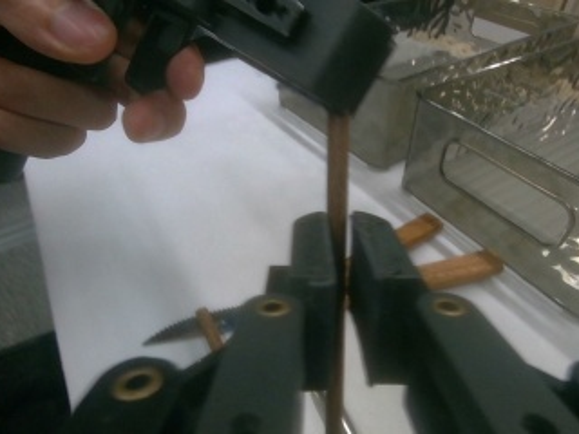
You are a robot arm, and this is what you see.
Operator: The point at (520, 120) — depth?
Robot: 0.350 m.
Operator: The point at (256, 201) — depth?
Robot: 0.292 m.
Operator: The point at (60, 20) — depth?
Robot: 0.119 m.
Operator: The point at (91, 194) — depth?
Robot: 0.301 m.
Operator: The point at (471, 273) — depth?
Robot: 0.222 m.
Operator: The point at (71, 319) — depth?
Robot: 0.221 m.
